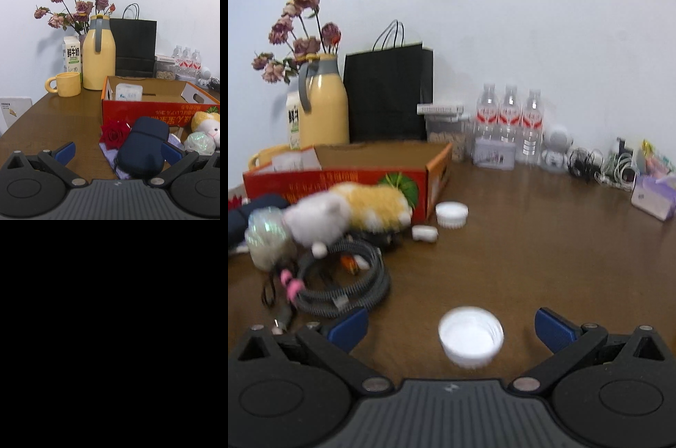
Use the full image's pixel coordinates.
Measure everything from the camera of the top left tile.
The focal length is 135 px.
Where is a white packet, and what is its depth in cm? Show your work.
Position in the image: (128, 92)
Edge pixels: (115, 91), (142, 93)
Span in the image = √((142 − 115)² + (93 − 91)²) = 27 px
Real span ≈ 6.4 cm
Distance from the camera = focal length × real span / span in the image = 135 × 6.4 / 27 = 32.0 cm
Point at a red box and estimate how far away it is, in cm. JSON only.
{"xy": [160, 111], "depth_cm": 28.9}
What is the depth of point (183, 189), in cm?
4.9
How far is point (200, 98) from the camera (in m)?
0.40
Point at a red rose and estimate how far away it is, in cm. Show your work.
Position in the image: (114, 133)
Edge pixels: (113, 149), (116, 120)
Span in the image = √((116 − 113)² + (149 − 120)²) = 29 px
Real span ≈ 5.2 cm
Distance from the camera = focal length × real span / span in the image = 135 × 5.2 / 29 = 24.2 cm
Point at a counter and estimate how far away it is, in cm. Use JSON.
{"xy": [61, 122], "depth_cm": 32.0}
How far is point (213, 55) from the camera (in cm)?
66.7
